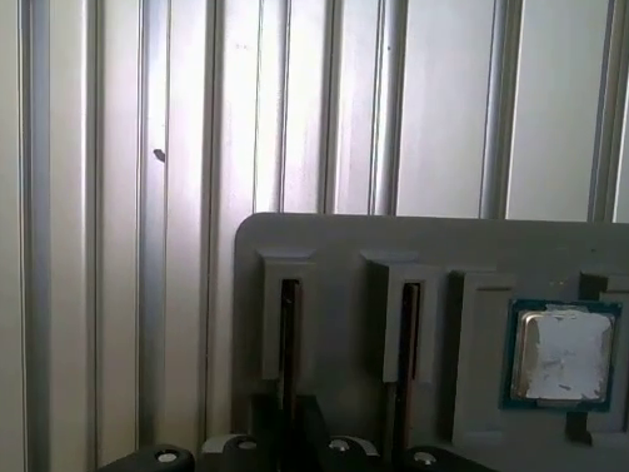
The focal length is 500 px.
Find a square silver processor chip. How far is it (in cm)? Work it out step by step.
Location: (564, 341)
Endpoints: (557, 404), (567, 306)
Span in the image = √((567 − 557)² + (404 − 306)²) = 99 px
Physical span ≈ 3.3 cm
Depth = focal length × physical span ÷ span in the image = 500 × 3.3 ÷ 99 = 16.7 cm
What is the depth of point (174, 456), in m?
0.110
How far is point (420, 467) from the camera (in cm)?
10.7
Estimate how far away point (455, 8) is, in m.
0.165
